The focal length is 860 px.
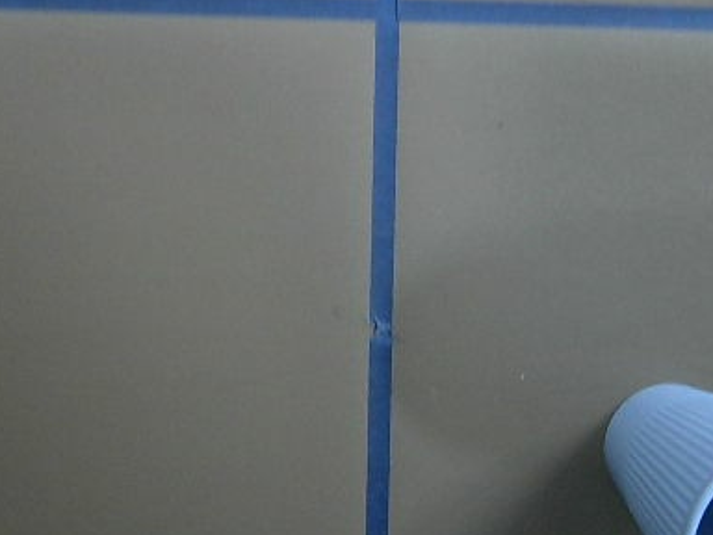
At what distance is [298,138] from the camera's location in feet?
1.189

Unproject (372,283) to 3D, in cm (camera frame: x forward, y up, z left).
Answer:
(37.2, -0.7, -0.7)

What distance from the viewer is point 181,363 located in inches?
14.53

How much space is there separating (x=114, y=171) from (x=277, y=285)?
8.3 cm

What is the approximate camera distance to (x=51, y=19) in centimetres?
34.8

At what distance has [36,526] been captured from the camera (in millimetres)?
372

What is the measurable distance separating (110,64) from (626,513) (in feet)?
0.977

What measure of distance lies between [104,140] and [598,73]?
0.212m

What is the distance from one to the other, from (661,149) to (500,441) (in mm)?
146

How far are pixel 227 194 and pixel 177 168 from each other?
0.077ft

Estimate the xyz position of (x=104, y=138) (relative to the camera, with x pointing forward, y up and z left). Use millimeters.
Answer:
(356, 54, 105)

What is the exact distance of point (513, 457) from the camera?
386 mm

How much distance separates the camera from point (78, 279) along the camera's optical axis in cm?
36.1

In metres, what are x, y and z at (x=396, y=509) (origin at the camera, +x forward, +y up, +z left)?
(0.384, -0.106, -0.017)

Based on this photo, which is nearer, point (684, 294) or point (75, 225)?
point (75, 225)

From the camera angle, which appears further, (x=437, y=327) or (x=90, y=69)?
(x=437, y=327)

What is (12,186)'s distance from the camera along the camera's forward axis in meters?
0.355

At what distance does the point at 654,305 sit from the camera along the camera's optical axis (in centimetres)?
38.4

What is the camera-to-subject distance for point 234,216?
364 millimetres

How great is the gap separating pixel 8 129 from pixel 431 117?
17.6 centimetres
